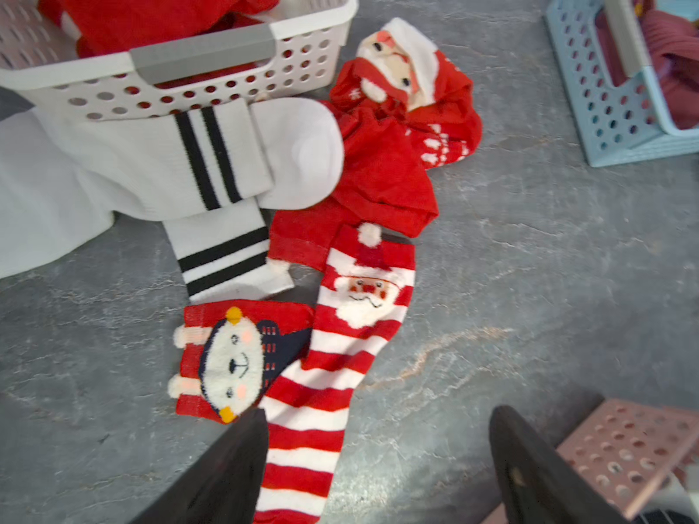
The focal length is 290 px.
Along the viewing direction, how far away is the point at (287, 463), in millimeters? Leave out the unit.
212
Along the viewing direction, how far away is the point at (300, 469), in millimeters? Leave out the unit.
214
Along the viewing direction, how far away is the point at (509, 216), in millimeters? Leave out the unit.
292
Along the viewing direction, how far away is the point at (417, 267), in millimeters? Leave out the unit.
268
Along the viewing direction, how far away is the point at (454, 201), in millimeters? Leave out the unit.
283
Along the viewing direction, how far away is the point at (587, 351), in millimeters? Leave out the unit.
286
